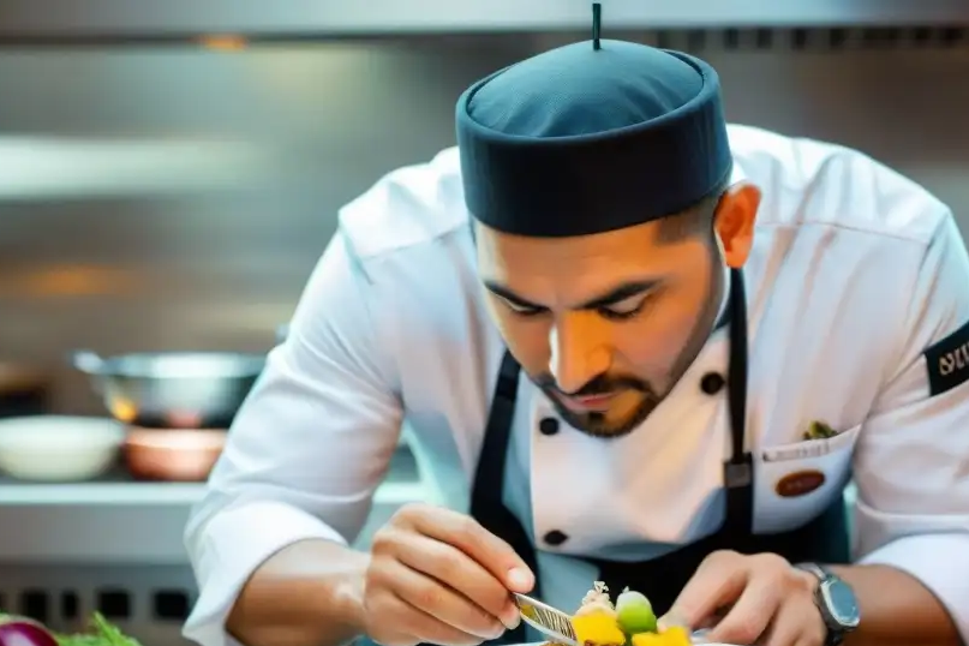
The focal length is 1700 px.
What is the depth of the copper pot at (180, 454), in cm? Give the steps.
Opposite edges: (122, 447), (222, 450)
Physical size: about 17.8 cm
Size in the image = sqrt((222 - 122)^2 + (450 - 447)^2) = 100 px
Depth = focal length * physical size / size in the image = 1700 * 17.8 / 100 = 302.6 cm
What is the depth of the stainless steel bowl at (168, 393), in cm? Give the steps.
Opposite edges: (73, 364), (263, 366)
Physical size: about 33.9 cm
Size in the image = sqrt((263 - 73)^2 + (366 - 364)^2) = 190 px
Depth = focal length * physical size / size in the image = 1700 * 33.9 / 190 = 303.3 cm
